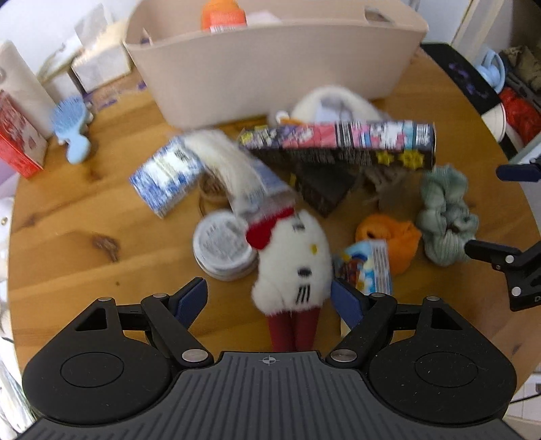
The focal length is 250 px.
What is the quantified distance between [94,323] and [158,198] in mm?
137

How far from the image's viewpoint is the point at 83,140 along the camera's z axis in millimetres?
221

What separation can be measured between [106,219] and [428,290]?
30.7 cm

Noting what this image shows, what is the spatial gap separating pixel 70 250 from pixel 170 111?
6.76 inches

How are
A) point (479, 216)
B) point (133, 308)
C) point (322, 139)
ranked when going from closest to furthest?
point (133, 308)
point (322, 139)
point (479, 216)

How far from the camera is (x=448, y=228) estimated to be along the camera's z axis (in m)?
0.19

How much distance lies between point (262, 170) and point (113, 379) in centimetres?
16.3

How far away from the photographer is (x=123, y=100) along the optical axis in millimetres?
268

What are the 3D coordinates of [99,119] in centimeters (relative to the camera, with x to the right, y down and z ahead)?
(-22.4, -13.1, 25.8)

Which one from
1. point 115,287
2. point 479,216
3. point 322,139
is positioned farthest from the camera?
point 479,216

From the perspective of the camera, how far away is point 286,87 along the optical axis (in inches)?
7.93

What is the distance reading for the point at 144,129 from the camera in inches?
9.72

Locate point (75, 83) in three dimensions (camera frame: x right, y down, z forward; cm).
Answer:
(-29.1, -20.4, 25.1)

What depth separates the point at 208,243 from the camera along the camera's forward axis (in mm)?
184

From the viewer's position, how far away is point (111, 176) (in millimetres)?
226

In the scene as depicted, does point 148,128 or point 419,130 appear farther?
point 148,128

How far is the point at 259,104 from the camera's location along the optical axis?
216 millimetres

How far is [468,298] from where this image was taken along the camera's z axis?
0.18 meters

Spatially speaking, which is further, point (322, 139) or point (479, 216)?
point (479, 216)

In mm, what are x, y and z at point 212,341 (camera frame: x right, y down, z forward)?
(-44, 94, 174)

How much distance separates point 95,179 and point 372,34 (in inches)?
11.96

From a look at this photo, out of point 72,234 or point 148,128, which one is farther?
point 148,128

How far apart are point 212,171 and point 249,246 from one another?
6.8 centimetres
